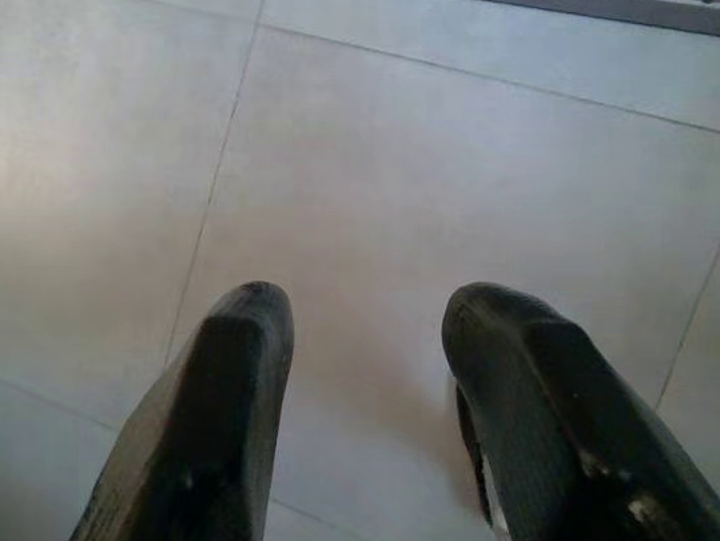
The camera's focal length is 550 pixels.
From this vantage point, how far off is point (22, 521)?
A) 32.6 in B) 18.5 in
A
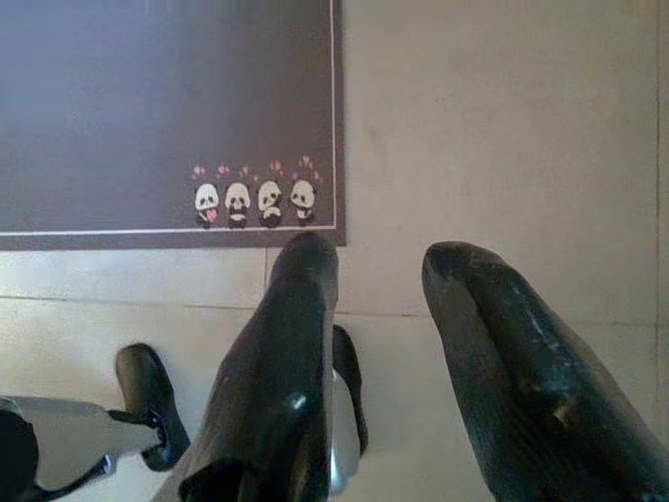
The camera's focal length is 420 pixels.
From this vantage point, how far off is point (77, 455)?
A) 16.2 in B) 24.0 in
A
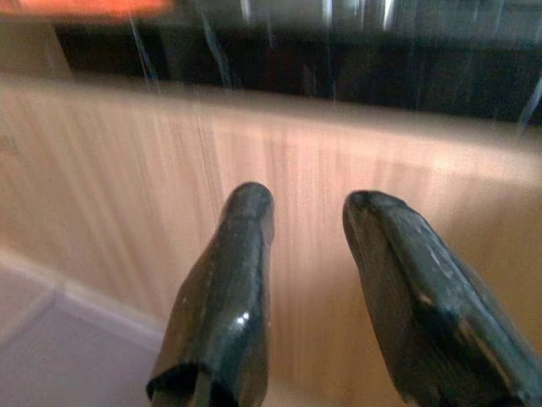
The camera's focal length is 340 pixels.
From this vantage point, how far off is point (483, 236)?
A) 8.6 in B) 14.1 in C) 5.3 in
B
